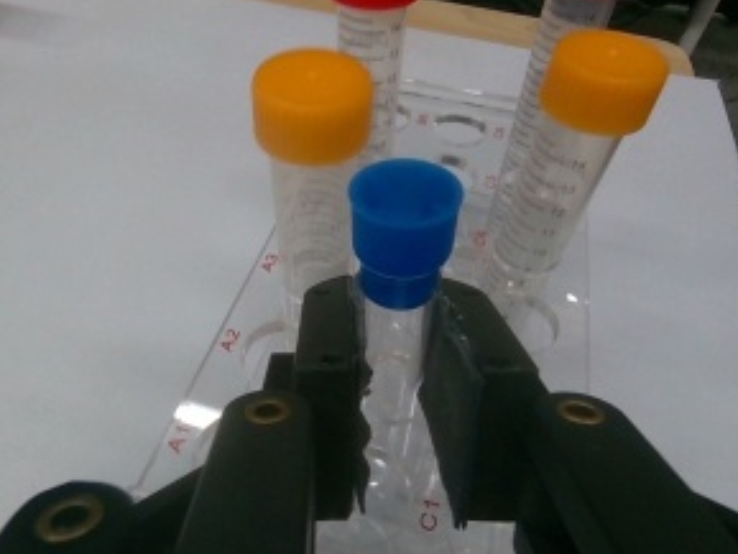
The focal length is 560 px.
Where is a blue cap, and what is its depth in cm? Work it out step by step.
Location: (407, 192)
Edge pixels: (353, 233), (453, 233)
Span in pixels = 453 - 353 = 100 px
Actual span ≈ 1.2 cm
Distance from the camera = focal length · actual span / span in pixels = 560 · 1.2 / 100 = 6.7 cm
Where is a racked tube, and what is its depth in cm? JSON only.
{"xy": [606, 75], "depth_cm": 9.7}
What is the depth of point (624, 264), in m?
0.236
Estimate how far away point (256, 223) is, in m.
0.244
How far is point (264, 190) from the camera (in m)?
0.259
